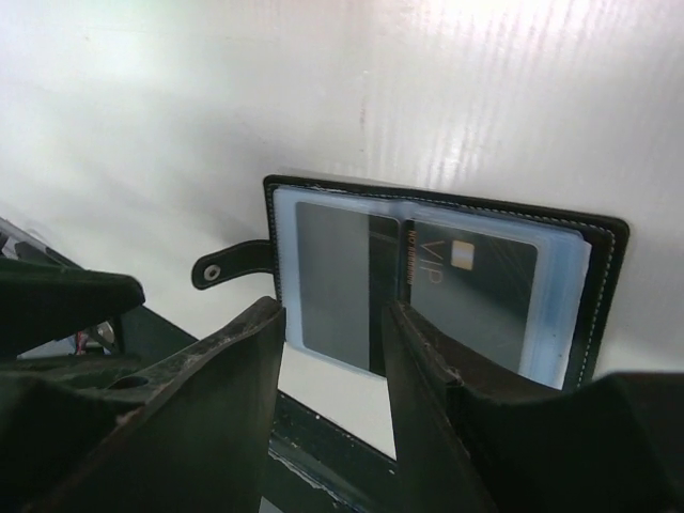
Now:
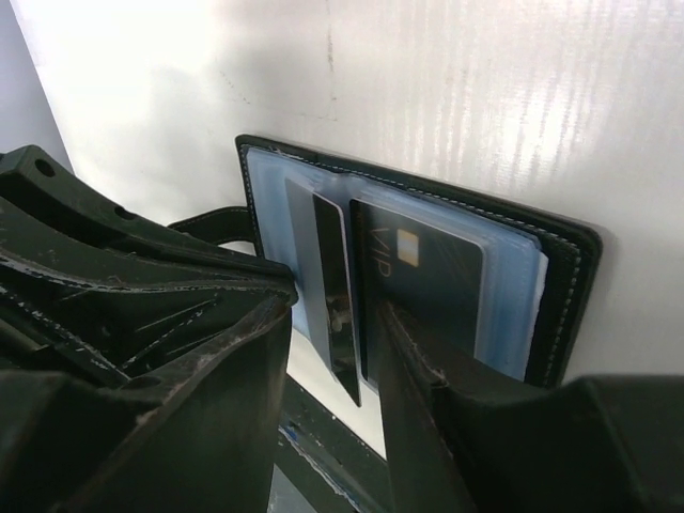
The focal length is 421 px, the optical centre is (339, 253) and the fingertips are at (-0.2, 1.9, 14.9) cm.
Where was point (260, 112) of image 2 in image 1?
[283, 160]
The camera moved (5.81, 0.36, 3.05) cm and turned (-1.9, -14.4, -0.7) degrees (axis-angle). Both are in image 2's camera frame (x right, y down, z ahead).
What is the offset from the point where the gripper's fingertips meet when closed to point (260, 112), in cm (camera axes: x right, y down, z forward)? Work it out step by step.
In image 1: (283, 160)
Lens distortion: small
Without the rotation = (283, 160) rotated by (1.9, 14.4, 0.7) degrees = (391, 145)
Disparity in x = 391 − 260 = 131 px
Pixels from centre = 391 − 339 = 52 px
Depth = (focal length × move right − pixels from centre × move ahead) / disparity = (421 × 5.81 − 52 × 3.05) / 131 = (2446.01 − 158.6) / 131 = 2287.41 / 131 = 17.5 cm
Right of the camera = (x − centre x) × depth / focal length = (260 − 339) × 17.5 / 421 = -3.3 cm
Down from the camera = (y − centre y) × depth / focal length = (112 − 253) × 17.5 / 421 = -5.9 cm
From the fingertips = (right, down, depth) − fingertips = (-3.3, -5.9, 17.5) − (-0.2, 1.9, 14.9) = (-3.1, -7.8, 2.6) cm
Between the fingers? no
